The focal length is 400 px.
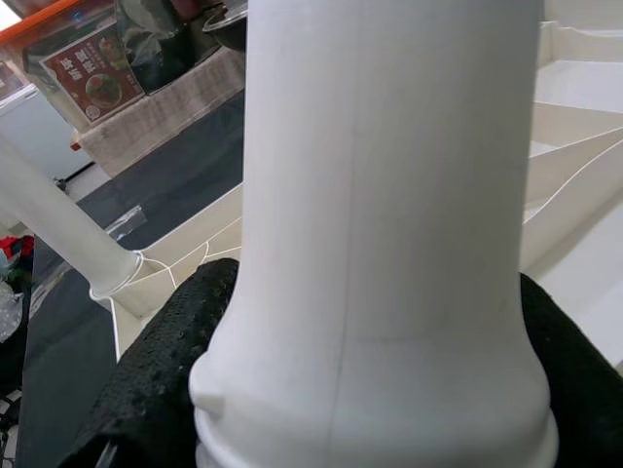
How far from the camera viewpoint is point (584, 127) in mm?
246

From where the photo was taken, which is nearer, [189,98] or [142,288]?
[142,288]

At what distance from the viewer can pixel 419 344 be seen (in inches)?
2.38

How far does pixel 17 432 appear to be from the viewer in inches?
11.89

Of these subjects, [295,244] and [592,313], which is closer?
[295,244]

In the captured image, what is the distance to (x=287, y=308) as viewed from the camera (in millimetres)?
63

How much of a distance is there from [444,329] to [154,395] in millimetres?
45

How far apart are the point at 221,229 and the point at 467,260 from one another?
316mm

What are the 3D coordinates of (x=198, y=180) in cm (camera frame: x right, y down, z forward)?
(-14.1, -6.5, 48.4)

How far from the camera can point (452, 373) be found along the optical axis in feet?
0.200

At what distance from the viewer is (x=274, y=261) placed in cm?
6.5

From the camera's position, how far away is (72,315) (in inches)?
14.82

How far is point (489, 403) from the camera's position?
0.198 ft

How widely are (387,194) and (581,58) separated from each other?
1.187 ft

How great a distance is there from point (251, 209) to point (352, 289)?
0.023m

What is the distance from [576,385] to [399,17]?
0.064 m

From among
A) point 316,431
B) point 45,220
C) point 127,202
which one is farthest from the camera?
point 127,202

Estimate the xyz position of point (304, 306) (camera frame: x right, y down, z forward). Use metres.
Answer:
(-0.001, 0.011, 0.062)

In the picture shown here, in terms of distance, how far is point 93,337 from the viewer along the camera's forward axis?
33.7 centimetres

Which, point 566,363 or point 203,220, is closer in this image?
point 566,363

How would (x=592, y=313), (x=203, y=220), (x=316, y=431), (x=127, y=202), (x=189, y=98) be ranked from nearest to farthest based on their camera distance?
(x=316, y=431)
(x=592, y=313)
(x=203, y=220)
(x=127, y=202)
(x=189, y=98)

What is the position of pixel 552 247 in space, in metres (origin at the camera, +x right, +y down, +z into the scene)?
(0.129, 0.007, 0.210)

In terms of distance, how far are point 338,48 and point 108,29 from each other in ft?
3.697
